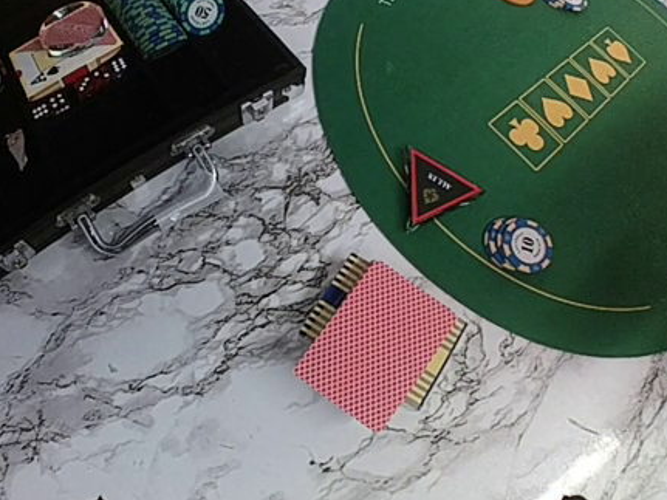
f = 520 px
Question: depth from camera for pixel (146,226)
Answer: approximately 351 millimetres

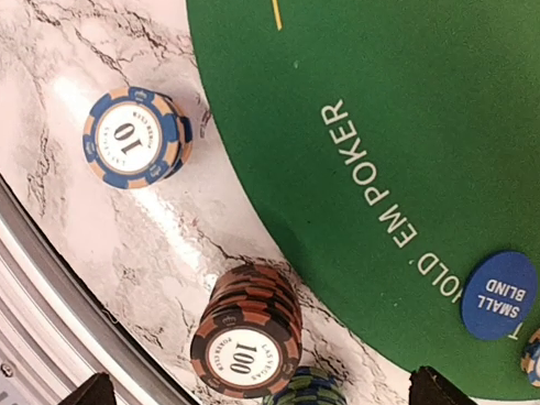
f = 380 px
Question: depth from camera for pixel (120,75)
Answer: approximately 154 millimetres

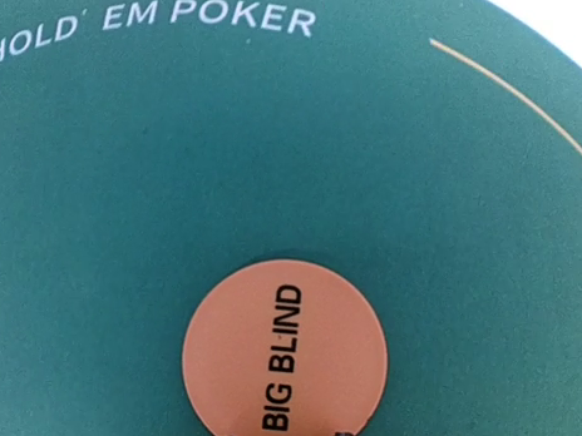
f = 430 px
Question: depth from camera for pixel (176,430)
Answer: approximately 93 millimetres

